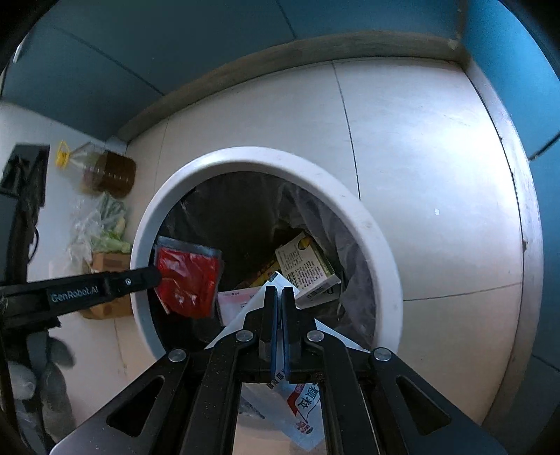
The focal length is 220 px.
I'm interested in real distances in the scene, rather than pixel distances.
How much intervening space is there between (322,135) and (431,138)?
207 mm

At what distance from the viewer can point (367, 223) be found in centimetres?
11.0

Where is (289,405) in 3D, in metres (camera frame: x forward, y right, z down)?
(0.097, 0.007, 0.099)

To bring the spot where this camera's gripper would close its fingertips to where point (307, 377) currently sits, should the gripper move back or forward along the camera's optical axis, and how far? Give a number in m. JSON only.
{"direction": "back", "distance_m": 0.065}

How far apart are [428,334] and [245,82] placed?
0.669 meters

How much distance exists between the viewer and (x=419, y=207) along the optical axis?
0.292 m

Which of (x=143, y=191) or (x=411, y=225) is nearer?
(x=411, y=225)

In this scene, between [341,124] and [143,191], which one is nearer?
[341,124]

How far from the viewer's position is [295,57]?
0.404m

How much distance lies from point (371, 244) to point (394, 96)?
39.3cm

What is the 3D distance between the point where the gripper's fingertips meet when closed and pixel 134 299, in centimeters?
16.1

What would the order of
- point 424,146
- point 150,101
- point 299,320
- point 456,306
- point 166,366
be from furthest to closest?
point 150,101, point 424,146, point 456,306, point 299,320, point 166,366

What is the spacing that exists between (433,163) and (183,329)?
1.472 feet

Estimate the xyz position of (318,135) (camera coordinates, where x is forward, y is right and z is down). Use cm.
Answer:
(36.5, 7.4, -18.5)

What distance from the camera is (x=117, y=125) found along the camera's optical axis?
0.561 metres

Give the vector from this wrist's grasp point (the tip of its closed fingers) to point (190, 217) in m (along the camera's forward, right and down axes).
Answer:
(0.073, -0.088, -0.055)

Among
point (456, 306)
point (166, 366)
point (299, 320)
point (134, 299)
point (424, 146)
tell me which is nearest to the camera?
point (166, 366)

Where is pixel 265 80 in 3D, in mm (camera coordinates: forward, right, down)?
(426, -32, -377)

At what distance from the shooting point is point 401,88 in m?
0.310

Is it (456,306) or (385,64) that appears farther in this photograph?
(385,64)

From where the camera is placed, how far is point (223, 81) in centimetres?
47.4

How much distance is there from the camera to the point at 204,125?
1.554 feet

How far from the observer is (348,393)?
1.84 inches

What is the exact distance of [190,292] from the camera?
18.6 cm

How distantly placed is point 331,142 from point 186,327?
0.368m

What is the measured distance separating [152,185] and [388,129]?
59.2 cm

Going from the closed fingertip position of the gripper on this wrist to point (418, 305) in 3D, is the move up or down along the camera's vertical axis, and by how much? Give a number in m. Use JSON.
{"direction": "down", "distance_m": 0.073}
